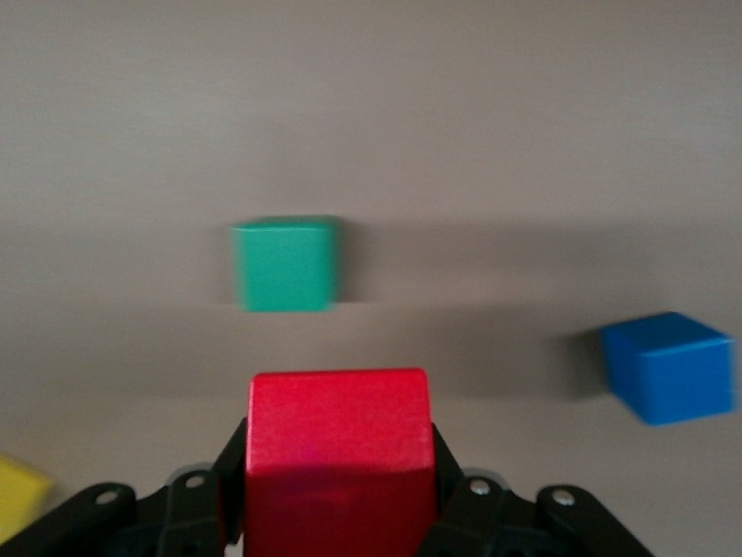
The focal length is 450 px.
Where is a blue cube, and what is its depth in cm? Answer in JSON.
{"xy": [671, 366], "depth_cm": 24.8}
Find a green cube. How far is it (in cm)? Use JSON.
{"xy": [286, 265], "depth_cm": 23.1}
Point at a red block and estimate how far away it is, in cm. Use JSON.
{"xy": [337, 461], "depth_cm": 11.9}
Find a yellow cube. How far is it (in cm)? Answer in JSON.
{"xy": [20, 493], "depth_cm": 31.7}
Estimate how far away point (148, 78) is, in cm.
26.5
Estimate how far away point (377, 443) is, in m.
0.121
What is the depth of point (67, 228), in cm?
28.5
